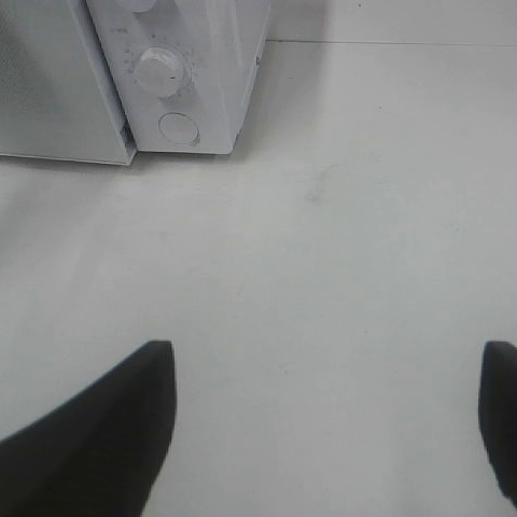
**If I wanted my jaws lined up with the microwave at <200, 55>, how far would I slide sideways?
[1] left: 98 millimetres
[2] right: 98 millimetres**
1

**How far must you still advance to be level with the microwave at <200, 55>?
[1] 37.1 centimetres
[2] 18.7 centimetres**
1

